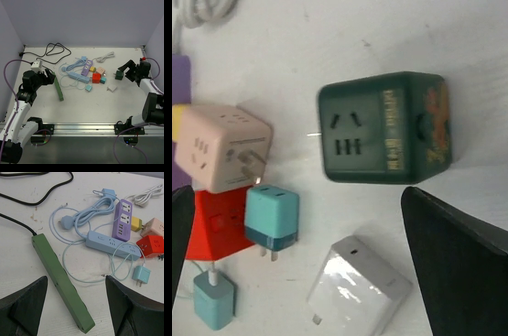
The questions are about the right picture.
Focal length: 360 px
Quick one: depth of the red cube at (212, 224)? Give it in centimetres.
That's 29.3 centimetres.
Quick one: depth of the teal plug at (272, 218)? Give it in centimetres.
That's 28.4 centimetres.
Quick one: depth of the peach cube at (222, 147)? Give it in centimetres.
That's 27.1 centimetres.
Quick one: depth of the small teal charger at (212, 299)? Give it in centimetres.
That's 34.6 centimetres.
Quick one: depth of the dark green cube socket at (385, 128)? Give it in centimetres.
That's 17.7 centimetres.
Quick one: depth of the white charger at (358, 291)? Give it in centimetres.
That's 23.7 centimetres.
